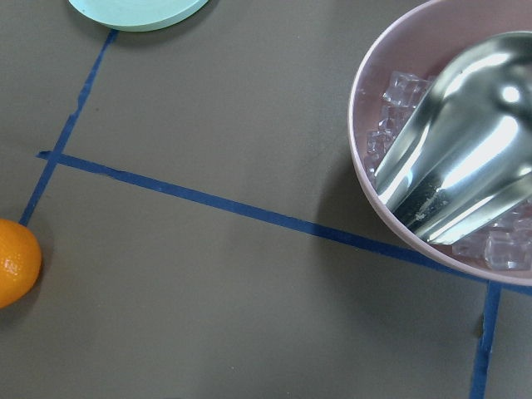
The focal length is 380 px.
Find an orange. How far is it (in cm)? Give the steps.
Position in the image: (21, 258)
Opposite edges: (20, 224), (20, 297)
Span in the image = 297 - 224 = 73 px
Real span: about 6.1 cm
Depth = focal length * real span / span in the image = 380 * 6.1 / 73 = 31.8 cm
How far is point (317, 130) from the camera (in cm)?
35.3
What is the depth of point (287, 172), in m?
0.344
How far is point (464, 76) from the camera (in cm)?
25.6
